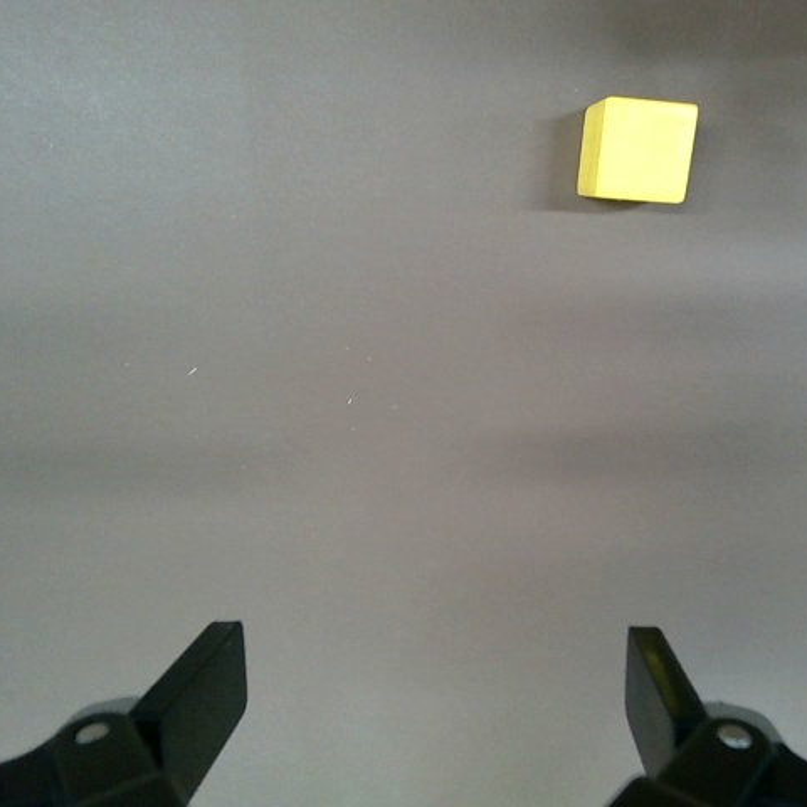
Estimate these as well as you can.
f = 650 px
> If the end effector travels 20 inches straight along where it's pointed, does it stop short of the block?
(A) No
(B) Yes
A
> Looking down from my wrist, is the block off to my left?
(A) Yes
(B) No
B
